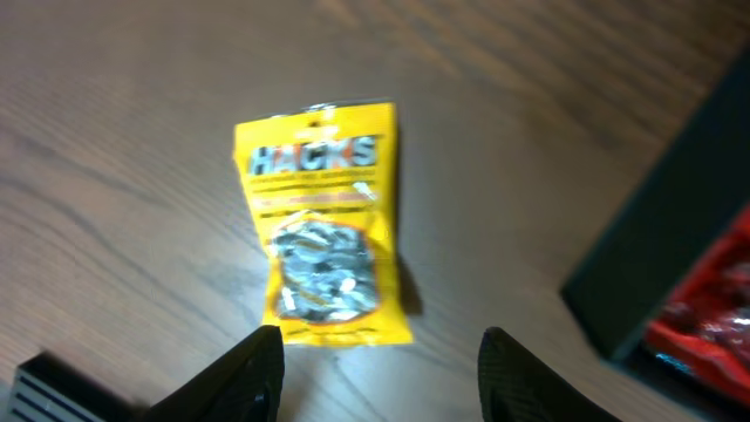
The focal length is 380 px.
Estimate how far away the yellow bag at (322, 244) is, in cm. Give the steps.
True size ≈ 16.5 cm
Endpoints: (312, 107), (330, 345)
Apparent size = √((330 - 312)² + (345 - 107)²) = 239 px
Depth = focal length · true size / apparent size = 380 · 16.5 / 239 = 26.2 cm
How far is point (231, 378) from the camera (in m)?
0.066
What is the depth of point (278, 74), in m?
0.263
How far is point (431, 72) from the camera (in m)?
0.242
